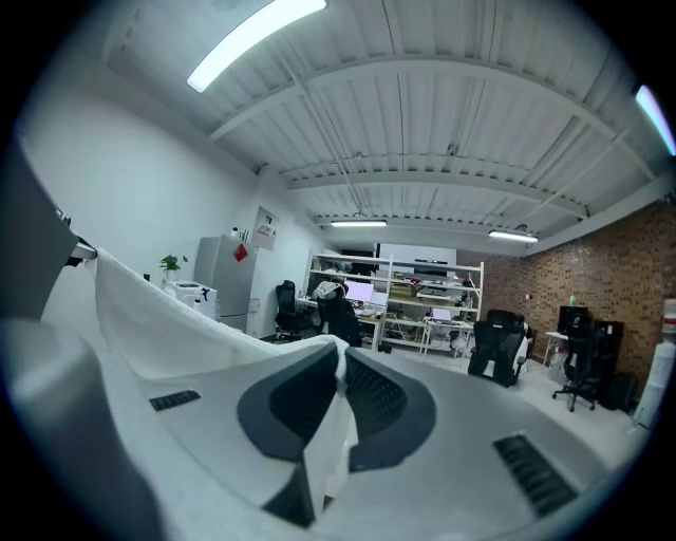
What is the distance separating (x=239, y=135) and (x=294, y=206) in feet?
4.95

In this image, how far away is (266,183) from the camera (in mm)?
2144

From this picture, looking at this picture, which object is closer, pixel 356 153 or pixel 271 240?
pixel 356 153

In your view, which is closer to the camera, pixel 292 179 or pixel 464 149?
pixel 464 149

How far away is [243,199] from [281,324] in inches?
81.14

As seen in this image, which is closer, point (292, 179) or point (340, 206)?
point (292, 179)

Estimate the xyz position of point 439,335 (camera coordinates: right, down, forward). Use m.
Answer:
(2.168, 1.462, 2.982)

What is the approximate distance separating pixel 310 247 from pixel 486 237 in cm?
435.4

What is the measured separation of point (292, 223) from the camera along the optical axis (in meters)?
2.84

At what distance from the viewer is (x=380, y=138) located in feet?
4.93

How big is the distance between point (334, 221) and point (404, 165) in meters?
1.80

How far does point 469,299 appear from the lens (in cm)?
276.8

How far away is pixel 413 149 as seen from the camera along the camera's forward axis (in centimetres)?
154.1

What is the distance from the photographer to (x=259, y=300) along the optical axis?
226.3cm

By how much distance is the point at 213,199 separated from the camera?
5.209 ft

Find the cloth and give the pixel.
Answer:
(160,322)

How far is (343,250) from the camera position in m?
5.32

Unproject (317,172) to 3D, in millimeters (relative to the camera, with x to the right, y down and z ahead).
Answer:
(-374, -1545, 2313)
